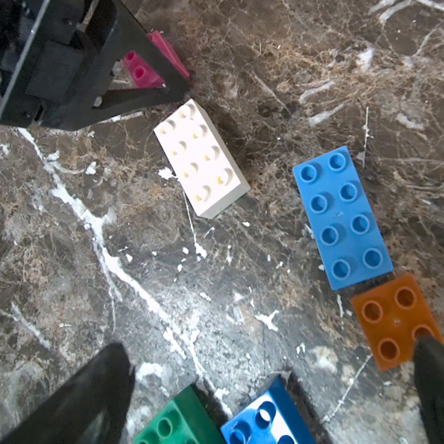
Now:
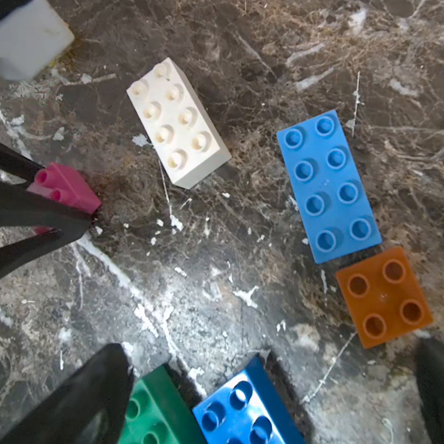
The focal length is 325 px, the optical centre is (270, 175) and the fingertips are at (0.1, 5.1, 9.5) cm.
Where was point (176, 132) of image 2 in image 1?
[200, 169]
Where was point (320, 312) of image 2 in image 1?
[337, 335]
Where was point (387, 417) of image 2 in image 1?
[404, 436]
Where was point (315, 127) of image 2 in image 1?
[328, 163]
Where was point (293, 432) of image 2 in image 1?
out of view
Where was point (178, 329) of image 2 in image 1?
[204, 351]
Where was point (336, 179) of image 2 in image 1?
[349, 211]
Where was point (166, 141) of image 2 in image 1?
[191, 177]
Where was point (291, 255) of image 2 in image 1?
[308, 280]
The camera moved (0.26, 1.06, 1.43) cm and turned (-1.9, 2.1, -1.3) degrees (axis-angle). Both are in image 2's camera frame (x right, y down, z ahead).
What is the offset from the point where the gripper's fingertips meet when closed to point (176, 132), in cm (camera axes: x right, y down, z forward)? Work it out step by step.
In image 1: (200, 169)
Lens distortion: small, but non-square pixels can throw off triangulation
Depth ~ 17.9 cm
Right of the camera ~ -5.2 cm
Down from the camera ~ -2.2 cm
From the fingertips = (right, down, depth) - fingertips = (-5.2, -2.2, 17.9) - (0.1, 5.1, 9.5) = (-5.3, -7.3, 8.4) cm
Between the fingers? no
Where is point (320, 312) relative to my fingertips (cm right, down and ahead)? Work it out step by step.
In image 1: (337, 335)
Lens distortion: small, but non-square pixels can throw off triangulation
Depth ~ 16.4 cm
Right of the camera ~ 2.5 cm
Down from the camera ~ 6.4 cm
From the fingertips = (right, down, depth) - fingertips = (2.5, 6.4, 16.4) - (0.1, 5.1, 9.5) = (2.4, 1.3, 6.9) cm
Between the fingers? no
